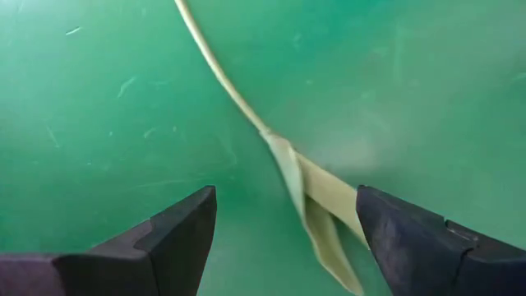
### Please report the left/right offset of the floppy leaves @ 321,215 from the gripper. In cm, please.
right by 2.1 cm

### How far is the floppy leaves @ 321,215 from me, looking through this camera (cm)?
around 14.8 cm

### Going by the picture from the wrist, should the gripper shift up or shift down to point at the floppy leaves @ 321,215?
down

